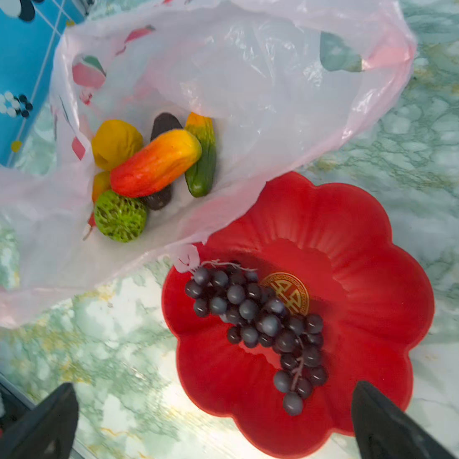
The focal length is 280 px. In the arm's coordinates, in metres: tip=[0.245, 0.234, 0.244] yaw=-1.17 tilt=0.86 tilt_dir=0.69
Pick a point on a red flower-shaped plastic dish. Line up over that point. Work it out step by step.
Red flower-shaped plastic dish: at (374, 271)
Spot straight below the gripper: (275, 364)
Offset right in the picture ≈ 0.103 m
Offset up in the picture ≈ 0.081 m
Picture right, in the arm's axes = (cos(yaw), sin(yaw)) = (cos(-1.17), sin(-1.17)) = (0.390, -0.921)
Picture up, in the arm's axes = (-sin(yaw), cos(yaw)) = (0.921, 0.390)
Move = offset right × picture right + offset up × picture up = 0.103 × (0.390, -0.921) + 0.081 × (0.921, 0.390) = (0.115, -0.063) m
Target = tip + move = (0.245, 0.234) + (0.115, -0.063) = (0.360, 0.171) m
Distance to move = √(0.115² + (-0.063)²) = 0.131 m
Lined up before the move (within 0.02 m)? 0.131 ≥ 0.02, so no
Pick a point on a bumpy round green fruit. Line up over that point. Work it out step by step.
Bumpy round green fruit: at (120, 215)
Spot straight below the gripper: (275, 364)
Offset right in the picture ≈ -0.182 m
Offset up in the picture ≈ 0.168 m
Picture right, in the arm's axes = (cos(yaw), sin(yaw)) = (cos(-1.17), sin(-1.17)) = (0.390, -0.921)
Picture up, in the arm's axes = (-sin(yaw), cos(yaw)) = (0.921, 0.390)
Move = offset right × picture right + offset up × picture up = -0.182 × (0.390, -0.921) + 0.168 × (0.921, 0.390) = (0.084, 0.233) m
Target = tip + move = (0.245, 0.234) + (0.084, 0.233) = (0.329, 0.467) m
Distance to move = √(0.084² + 0.233²) = 0.248 m
Lined up before the move (within 0.02 m)? 0.248 ≥ 0.02, so no
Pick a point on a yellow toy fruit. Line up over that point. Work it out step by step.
Yellow toy fruit: at (116, 143)
Spot straight below the gripper: (275, 364)
Offset right in the picture ≈ -0.173 m
Offset up in the picture ≈ 0.246 m
Picture right, in the arm's axes = (cos(yaw), sin(yaw)) = (cos(-1.17), sin(-1.17)) = (0.390, -0.921)
Picture up, in the arm's axes = (-sin(yaw), cos(yaw)) = (0.921, 0.390)
Move = offset right × picture right + offset up × picture up = -0.173 × (0.390, -0.921) + 0.246 × (0.921, 0.390) = (0.159, 0.255) m
Target = tip + move = (0.245, 0.234) + (0.159, 0.255) = (0.404, 0.489) m
Distance to move = √(0.159² + 0.255²) = 0.301 m
Lined up before the move (within 0.02 m)? 0.301 ≥ 0.02, so no
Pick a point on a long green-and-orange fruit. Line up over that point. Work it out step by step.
Long green-and-orange fruit: at (201, 162)
Spot straight below the gripper: (275, 364)
Offset right in the picture ≈ -0.073 m
Offset up in the picture ≈ 0.230 m
Picture right, in the arm's axes = (cos(yaw), sin(yaw)) = (cos(-1.17), sin(-1.17)) = (0.390, -0.921)
Picture up, in the arm's axes = (-sin(yaw), cos(yaw)) = (0.921, 0.390)
Move = offset right × picture right + offset up × picture up = -0.073 × (0.390, -0.921) + 0.230 × (0.921, 0.390) = (0.183, 0.157) m
Target = tip + move = (0.245, 0.234) + (0.183, 0.157) = (0.428, 0.391) m
Distance to move = √(0.183² + 0.157²) = 0.241 m
Lined up before the move (within 0.02 m)? 0.241 ≥ 0.02, so no
